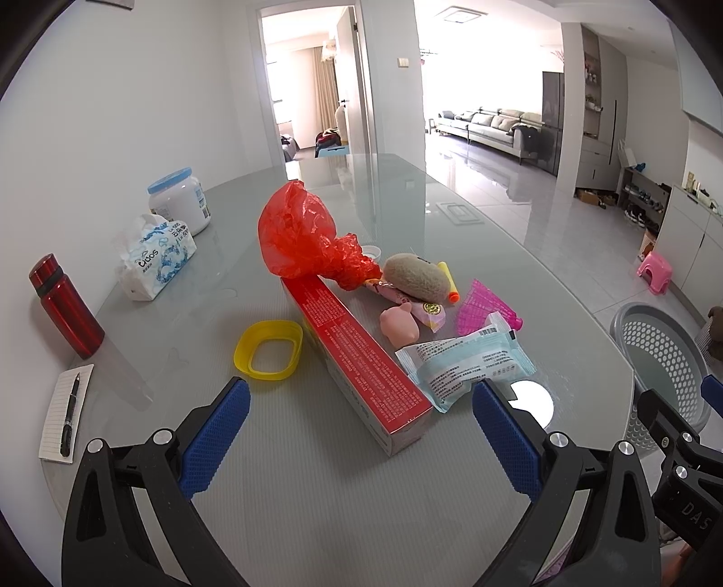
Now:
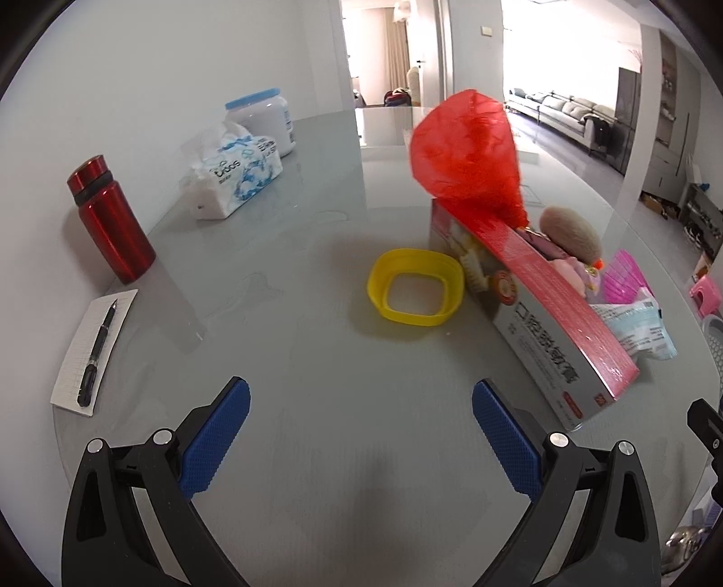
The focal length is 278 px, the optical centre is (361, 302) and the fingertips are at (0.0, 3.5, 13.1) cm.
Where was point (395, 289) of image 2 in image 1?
[259, 353]
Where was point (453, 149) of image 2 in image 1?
[281, 238]
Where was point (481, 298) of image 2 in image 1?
[318, 353]
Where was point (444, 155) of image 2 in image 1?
[276, 244]
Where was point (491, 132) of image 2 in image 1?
[302, 221]
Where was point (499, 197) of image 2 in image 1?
[329, 268]
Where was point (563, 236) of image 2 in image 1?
[400, 284]
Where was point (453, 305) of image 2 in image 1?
[295, 362]
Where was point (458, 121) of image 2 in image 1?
[279, 216]
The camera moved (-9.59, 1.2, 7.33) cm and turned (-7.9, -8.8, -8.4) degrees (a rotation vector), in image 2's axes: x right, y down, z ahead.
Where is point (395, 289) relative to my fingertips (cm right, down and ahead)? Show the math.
In image 1: (259, 353)
Lens distortion: too large to triangulate
Depth by eye: about 22.7 cm
Right of the camera = (x - centre x) * depth / focal length = (395 - 361) * 22.7 / 278 = 2.8 cm
Down from the camera = (y - centre y) * depth / focal length = (289 - 302) * 22.7 / 278 = -1.1 cm
From the fingertips = (right, down, depth) - fingertips = (2.8, -1.1, 22.7) - (0.0, 3.5, 13.1) = (2.8, -4.6, 9.6) cm
If I closed now, would that point be between the fingertips? no
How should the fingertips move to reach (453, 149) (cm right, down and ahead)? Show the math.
In image 1: (281, 238)
Lens distortion: too large to triangulate
Depth by eye: about 17.2 cm
Right of the camera: about 6.7 cm
Down from the camera: about -11.1 cm
From the fingertips = (right, down, depth) - fingertips = (6.7, -11.1, 17.2) - (0.0, 3.5, 13.1) = (6.7, -14.6, 4.1) cm
If I closed now, would that point be between the fingertips? no
